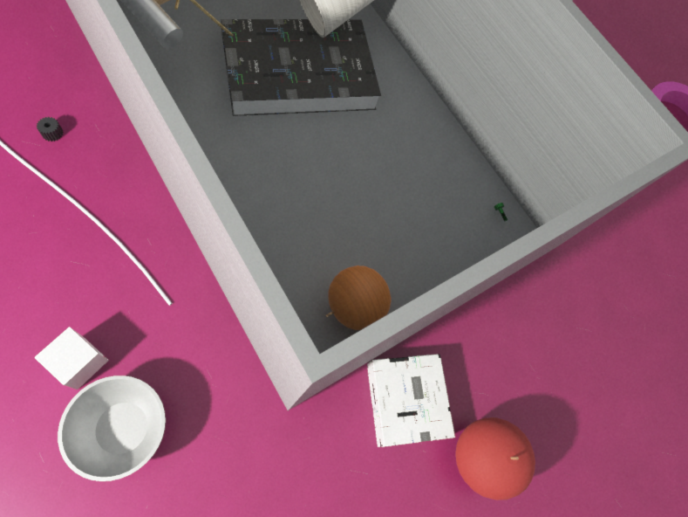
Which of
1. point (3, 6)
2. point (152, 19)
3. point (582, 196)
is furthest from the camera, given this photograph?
point (3, 6)

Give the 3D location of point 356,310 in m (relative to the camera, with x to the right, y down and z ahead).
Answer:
(0.012, 0.052, 0.482)

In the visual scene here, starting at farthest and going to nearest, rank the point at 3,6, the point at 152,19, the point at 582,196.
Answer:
the point at 3,6 > the point at 582,196 > the point at 152,19

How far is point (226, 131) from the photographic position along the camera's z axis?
23.61 inches

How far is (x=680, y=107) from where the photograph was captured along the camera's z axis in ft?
2.50

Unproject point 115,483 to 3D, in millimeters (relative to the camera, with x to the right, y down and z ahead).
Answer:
(-210, 207, 446)

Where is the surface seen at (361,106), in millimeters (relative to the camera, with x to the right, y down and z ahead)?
(23, -202, 641)

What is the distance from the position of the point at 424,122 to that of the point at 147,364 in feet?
1.50

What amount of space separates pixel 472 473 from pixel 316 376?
0.814 ft

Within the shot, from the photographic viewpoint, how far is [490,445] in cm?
45.4

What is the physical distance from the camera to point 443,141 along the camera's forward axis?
653 millimetres

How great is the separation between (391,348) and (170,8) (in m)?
0.54

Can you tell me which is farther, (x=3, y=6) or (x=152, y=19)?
(x=3, y=6)

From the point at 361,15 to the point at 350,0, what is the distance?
12.9cm

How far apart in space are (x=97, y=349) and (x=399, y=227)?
1.172 ft

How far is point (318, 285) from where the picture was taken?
54.8 centimetres

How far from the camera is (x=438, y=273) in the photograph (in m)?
0.58

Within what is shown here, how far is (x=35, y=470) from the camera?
0.44 metres

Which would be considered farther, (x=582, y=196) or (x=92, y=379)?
(x=582, y=196)

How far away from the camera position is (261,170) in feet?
1.93

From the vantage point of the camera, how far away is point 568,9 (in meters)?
0.46

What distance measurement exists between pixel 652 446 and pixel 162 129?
1.998 feet
